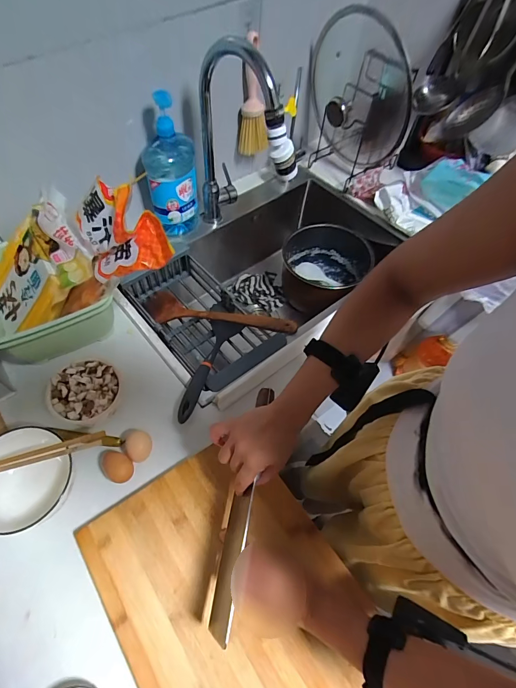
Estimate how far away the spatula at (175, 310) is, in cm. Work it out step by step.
Opposite edges: (147, 311), (296, 323)
Real size ≈ 33.6 cm
Size in the image = √((296 - 147)² + (323 - 311)²) = 149 px
Focal length ≈ 330 px
Distance from the camera = focal length × real size / size in the image = 330 × 33.6 / 149 = 74.4 cm
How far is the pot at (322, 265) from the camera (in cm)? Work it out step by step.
Opposite edges: (282, 265), (374, 265)
Real size ≈ 25.5 cm
Size in the image = 374 - 282 = 92 px
Distance from the camera = focal length × real size / size in the image = 330 × 25.5 / 92 = 91.5 cm
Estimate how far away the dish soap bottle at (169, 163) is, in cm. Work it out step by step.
Opposite edges: (161, 89), (175, 236)
Real size ≈ 31.5 cm
Size in the image = √((175 - 161)² + (236 - 89)²) = 148 px
Distance from the camera = focal length × real size / size in the image = 330 × 31.5 / 148 = 70.2 cm
